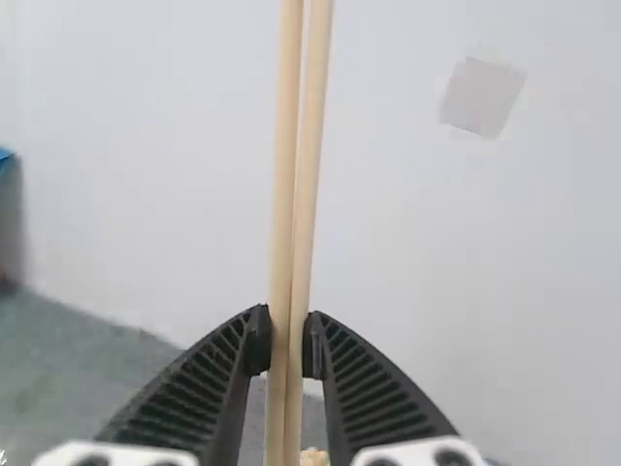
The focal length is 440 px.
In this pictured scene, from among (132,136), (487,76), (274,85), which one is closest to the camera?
(487,76)

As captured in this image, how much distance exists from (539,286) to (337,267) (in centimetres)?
20.1

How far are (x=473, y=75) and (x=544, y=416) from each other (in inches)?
14.13

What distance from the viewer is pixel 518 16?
0.354 metres

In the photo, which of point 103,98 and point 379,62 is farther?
point 103,98

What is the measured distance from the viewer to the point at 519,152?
38.8 cm

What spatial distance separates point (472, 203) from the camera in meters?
0.414

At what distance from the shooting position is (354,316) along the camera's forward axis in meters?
0.491

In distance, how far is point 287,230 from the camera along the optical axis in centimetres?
11.1

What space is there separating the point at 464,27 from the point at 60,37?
42.3cm

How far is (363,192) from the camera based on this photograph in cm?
44.1

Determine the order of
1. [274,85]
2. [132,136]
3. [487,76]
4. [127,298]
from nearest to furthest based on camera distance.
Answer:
[487,76], [274,85], [132,136], [127,298]

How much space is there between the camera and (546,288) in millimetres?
421

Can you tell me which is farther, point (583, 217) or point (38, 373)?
point (38, 373)

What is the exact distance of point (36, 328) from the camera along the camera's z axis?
21.53 inches

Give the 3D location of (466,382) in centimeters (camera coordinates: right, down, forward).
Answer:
(15.9, 16.3, 47.9)

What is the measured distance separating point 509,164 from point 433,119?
0.260 feet

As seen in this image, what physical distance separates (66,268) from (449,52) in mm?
541

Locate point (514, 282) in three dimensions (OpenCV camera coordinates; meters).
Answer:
(0.190, 0.048, 0.428)

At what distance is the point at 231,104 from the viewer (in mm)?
450

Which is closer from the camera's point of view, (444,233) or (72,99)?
(444,233)

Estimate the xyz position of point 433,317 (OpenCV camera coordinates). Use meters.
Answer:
(0.120, 0.090, 0.465)

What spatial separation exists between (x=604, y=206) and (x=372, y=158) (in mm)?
209
